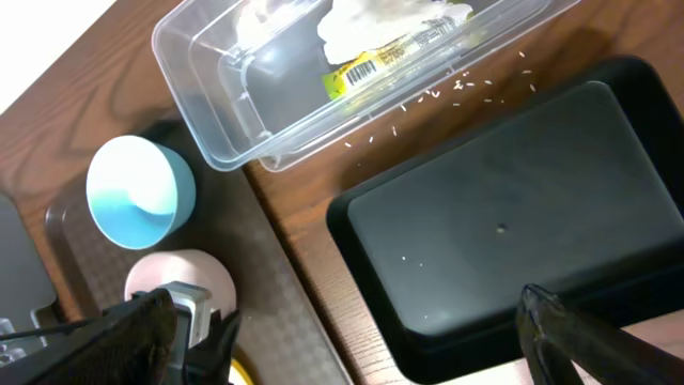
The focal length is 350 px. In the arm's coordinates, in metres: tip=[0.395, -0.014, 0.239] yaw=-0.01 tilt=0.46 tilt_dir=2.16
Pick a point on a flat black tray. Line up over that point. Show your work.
Flat black tray: at (502, 203)
Going straight down, the gripper lands at: (410, 214)
Error right in the image ≈ 0.082 m
Error up in the image ≈ 0.013 m
Image right, in the arm's axes = (cos(yaw), sin(yaw)) = (cos(-0.01), sin(-0.01)) = (1.000, -0.010)
Image up, in the arm's axes = (-sin(yaw), cos(yaw)) = (0.010, 1.000)
Move = error right * image right + error up * image up = 0.082 * (1.000, -0.010) + 0.013 * (0.010, 1.000) = (0.082, 0.012) m
Target = tip + move = (0.395, -0.014) + (0.082, 0.012) = (0.477, -0.002) m
Distance to move = sqrt(0.082^2 + 0.012^2) = 0.083 m
Lined up before moving (within 0.02 m)? 0.083 >= 0.02, so no
